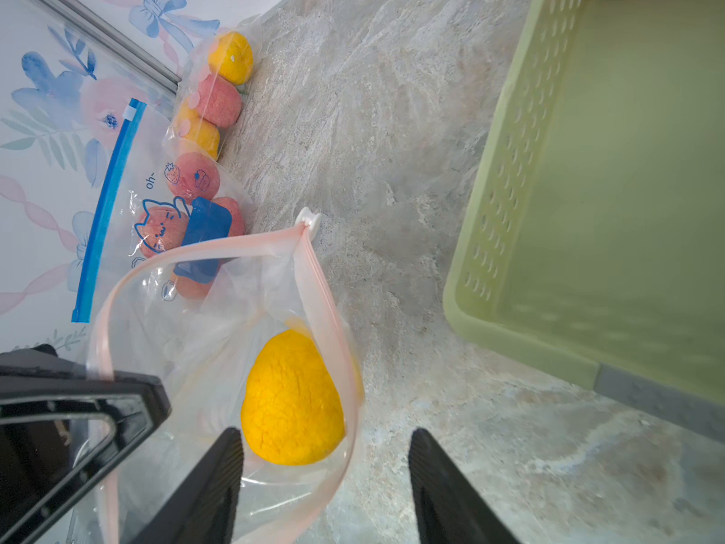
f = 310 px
the blue zipper @ (109, 211) horizontal offset from tool tip:
9 inches left
forward reach from fingertips to the blue zipper @ (109, 211):
10 inches
